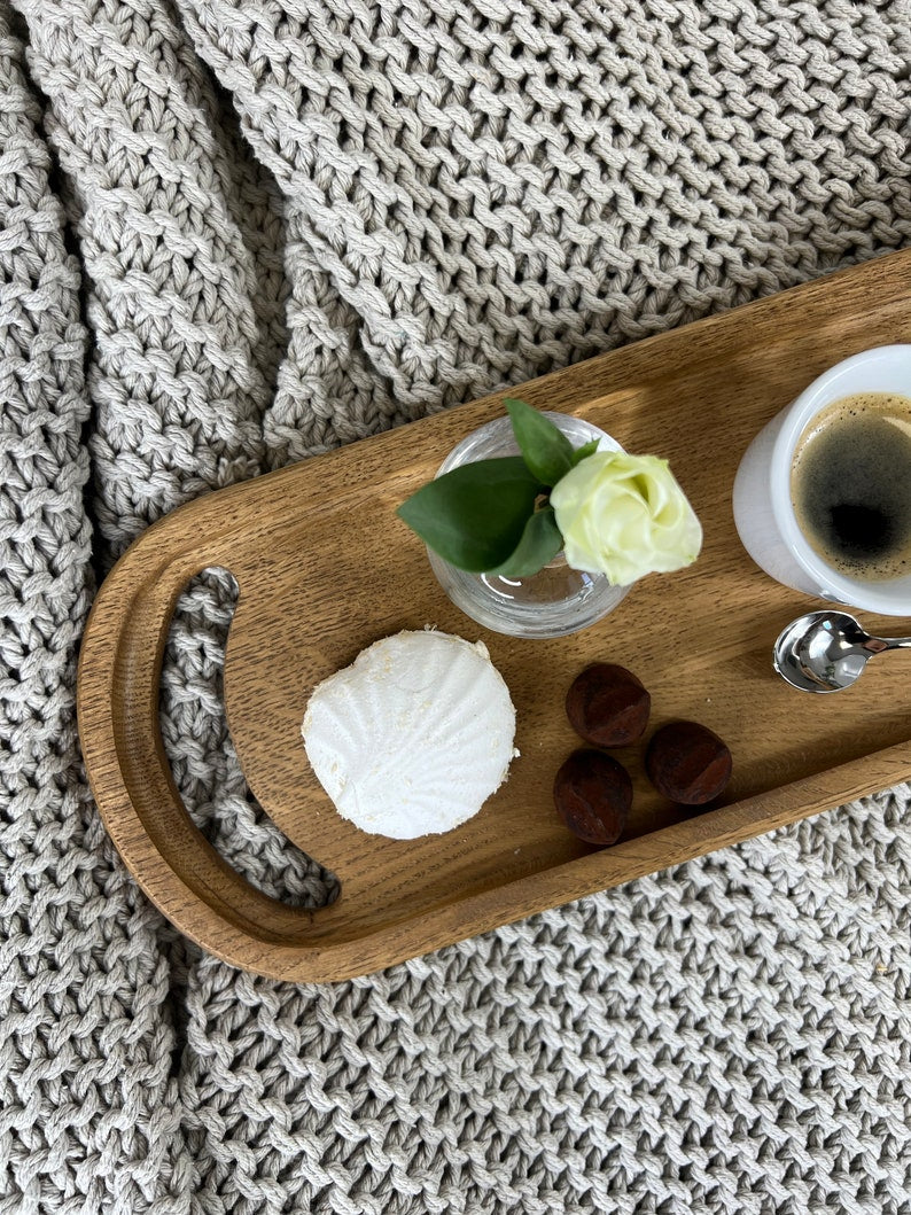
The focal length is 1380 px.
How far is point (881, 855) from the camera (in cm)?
53.1
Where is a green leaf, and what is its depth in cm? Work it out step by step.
Position in the image: (475, 512)
Edge pixels: (418, 535), (540, 484)
Apparent span = sqrt((540 - 418)**2 + (535 - 484)**2) = 132 px
True span ~ 3.5 cm
Distance from the camera = focal length * true span / apparent span = 1380 * 3.5 / 132 = 36.6 cm
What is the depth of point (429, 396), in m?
0.496
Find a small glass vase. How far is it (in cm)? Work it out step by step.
Position in the image: (544, 589)
Edge pixels: (508, 418), (539, 637)
Apparent span = sqrt((539 - 508)**2 + (637 - 418)**2) = 221 px
True span ~ 7.0 cm
Distance from the camera = focal length * true span / apparent span = 1380 * 7.0 / 221 = 43.7 cm
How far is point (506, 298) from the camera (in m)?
0.494
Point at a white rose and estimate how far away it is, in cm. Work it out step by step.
Position in the image: (624, 518)
Edge pixels: (554, 488), (699, 548)
Apparent span = sqrt((699 - 554)**2 + (548 - 488)**2) = 157 px
True span ~ 3.7 cm
Distance from the camera = focal length * true span / apparent span = 1380 * 3.7 / 157 = 32.5 cm
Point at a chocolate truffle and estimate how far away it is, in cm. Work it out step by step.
Position in the image: (593, 796)
Edge pixels: (582, 748), (605, 843)
Apparent span = sqrt((605 - 582)**2 + (843 - 748)**2) = 98 px
True span ~ 3.3 cm
Distance from the camera = focal length * true span / apparent span = 1380 * 3.3 / 98 = 46.5 cm
